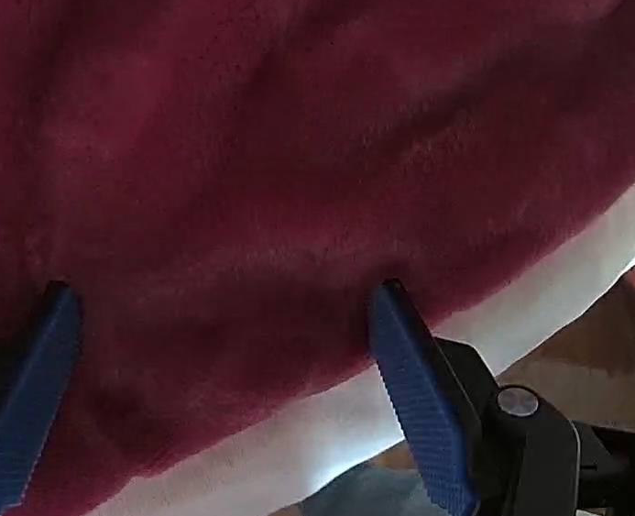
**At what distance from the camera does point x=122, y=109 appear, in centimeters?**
Maybe 9.8 centimeters.

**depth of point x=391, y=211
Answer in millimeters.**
Maybe 122 millimeters.

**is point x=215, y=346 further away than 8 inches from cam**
nope

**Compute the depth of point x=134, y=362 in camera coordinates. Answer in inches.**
It's roughly 4.4 inches from the lens.

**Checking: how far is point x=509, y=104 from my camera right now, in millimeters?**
It's roughly 132 millimeters from the lens.

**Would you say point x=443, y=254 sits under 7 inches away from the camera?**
yep

